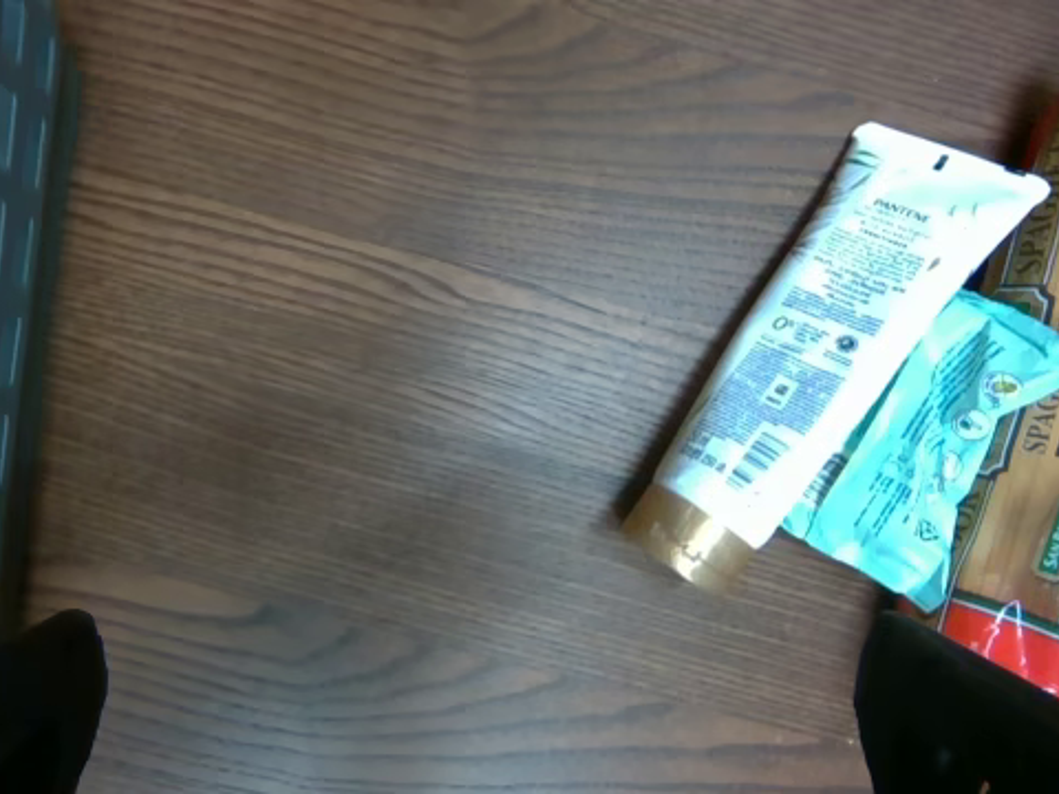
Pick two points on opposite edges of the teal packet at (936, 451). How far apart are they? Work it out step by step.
Physical size ≈ 11.7 cm
Edges: (858, 568), (1027, 317)
Apparent size = √((1027 − 858)² + (568 − 317)²) = 303 px
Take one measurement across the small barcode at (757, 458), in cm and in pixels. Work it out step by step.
Physical size ≈ 2.4 cm
Edges: (734, 485), (775, 439)
Apparent size = √((775 − 734)² + (485 − 439)²) = 62 px
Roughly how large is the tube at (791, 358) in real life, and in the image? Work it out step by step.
Physical size ≈ 20.8 cm
Edges: (642, 544), (958, 153)
Apparent size = √((958 − 642)² + (544 − 153)²) = 503 px
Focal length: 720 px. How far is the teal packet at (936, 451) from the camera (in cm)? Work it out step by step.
Depth = focal length × physical size / apparent size = 720 × 11.7 / 303 = 27.8 cm
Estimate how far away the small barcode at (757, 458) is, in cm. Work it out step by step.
Depth = focal length × physical size / apparent size = 720 × 2.4 / 62 = 27.9 cm
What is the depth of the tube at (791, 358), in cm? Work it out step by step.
Depth = focal length × physical size / apparent size = 720 × 20.8 / 503 = 29.8 cm
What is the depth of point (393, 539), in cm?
31.1
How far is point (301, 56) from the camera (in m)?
0.310
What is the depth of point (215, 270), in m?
0.308
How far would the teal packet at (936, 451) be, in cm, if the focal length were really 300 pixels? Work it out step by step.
Depth = focal length × physical size / apparent size = 300 × 11.7 / 303 = 11.6 cm
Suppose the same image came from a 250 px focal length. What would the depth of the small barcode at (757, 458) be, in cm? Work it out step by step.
Depth = focal length × physical size / apparent size = 250 × 2.4 / 62 = 9.7 cm
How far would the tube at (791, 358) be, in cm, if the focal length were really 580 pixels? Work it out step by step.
Depth = focal length × physical size / apparent size = 580 × 20.8 / 503 = 24.0 cm
